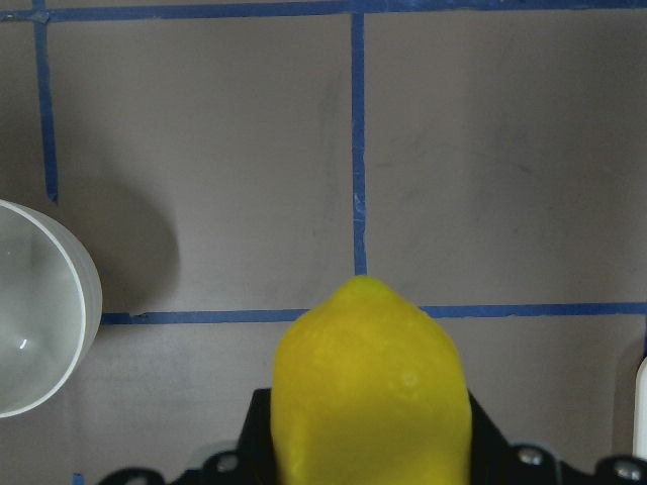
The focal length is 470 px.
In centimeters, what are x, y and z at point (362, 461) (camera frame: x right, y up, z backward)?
(0.9, -5.4, -11.5)

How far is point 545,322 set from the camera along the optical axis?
1.263 feet

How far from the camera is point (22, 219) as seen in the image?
1.237 ft

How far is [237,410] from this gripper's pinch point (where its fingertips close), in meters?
0.265

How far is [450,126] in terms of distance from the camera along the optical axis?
0.366 metres

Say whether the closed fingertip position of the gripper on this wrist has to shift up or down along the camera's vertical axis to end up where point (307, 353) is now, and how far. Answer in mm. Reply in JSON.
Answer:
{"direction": "up", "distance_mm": 27}

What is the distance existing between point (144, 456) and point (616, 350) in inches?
16.03

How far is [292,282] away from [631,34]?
1.063 feet

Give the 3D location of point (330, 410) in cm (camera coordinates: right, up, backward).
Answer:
(0.1, -4.3, -11.9)

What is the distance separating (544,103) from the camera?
36.3 centimetres

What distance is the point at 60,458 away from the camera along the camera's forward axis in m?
0.403

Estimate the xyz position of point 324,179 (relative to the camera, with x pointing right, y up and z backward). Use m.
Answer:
(-0.001, 0.050, -0.372)

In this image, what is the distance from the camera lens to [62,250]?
0.310 metres

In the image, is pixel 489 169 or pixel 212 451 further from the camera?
pixel 212 451

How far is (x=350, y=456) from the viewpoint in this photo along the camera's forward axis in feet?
0.379

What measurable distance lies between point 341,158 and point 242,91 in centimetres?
9.2

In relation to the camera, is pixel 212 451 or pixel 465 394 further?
pixel 212 451

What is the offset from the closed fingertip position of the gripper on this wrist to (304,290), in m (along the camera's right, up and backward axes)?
(-0.029, 0.019, -0.223)

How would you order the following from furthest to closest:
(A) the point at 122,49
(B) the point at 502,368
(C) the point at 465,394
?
1. (B) the point at 502,368
2. (A) the point at 122,49
3. (C) the point at 465,394

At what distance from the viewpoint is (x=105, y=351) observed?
0.391m

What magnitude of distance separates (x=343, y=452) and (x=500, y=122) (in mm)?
317

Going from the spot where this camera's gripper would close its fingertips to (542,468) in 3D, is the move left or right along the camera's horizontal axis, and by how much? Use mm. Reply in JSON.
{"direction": "right", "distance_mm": 37}

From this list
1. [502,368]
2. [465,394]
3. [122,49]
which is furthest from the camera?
[502,368]

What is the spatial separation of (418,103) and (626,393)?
0.297 meters

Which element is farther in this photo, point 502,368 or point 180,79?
point 502,368

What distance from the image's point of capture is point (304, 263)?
38.0 cm

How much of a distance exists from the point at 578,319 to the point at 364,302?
0.318 meters
